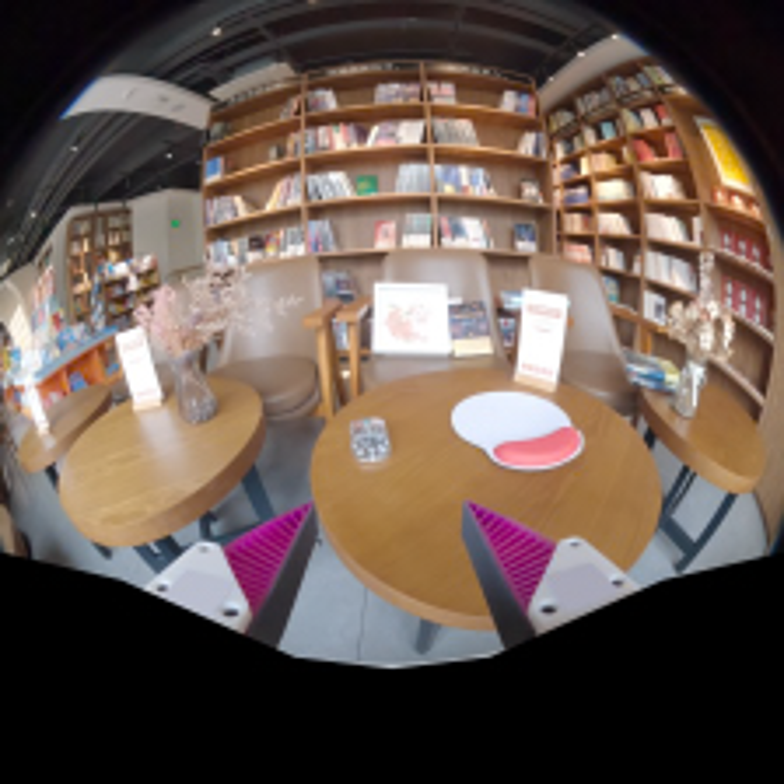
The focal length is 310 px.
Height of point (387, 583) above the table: 0.0 cm.
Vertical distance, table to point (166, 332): 21.1 cm.
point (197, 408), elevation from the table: 3.5 cm.
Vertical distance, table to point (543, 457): 1.6 cm.
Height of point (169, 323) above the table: 22.7 cm.
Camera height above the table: 30.2 cm.
